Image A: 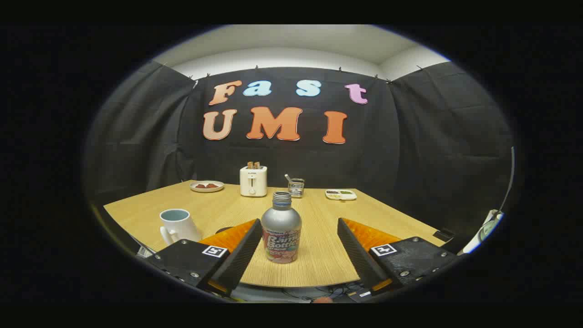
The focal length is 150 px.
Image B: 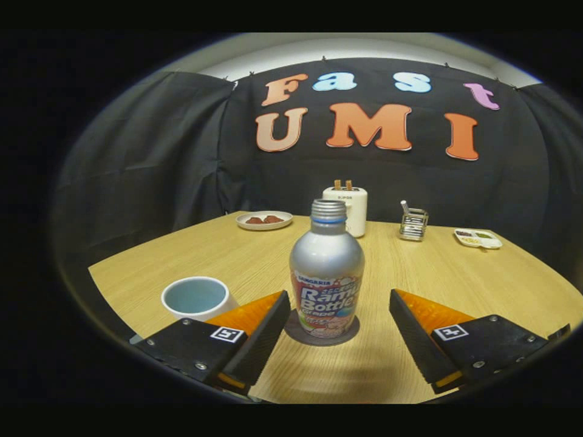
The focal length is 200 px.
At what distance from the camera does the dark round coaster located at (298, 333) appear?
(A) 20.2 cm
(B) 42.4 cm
A
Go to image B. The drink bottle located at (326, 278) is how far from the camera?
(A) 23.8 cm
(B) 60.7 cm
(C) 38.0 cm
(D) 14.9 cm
D
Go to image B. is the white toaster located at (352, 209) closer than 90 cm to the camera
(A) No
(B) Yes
B
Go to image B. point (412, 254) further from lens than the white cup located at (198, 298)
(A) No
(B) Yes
B
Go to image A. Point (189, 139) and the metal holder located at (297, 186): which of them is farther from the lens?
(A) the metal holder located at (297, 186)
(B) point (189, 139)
B
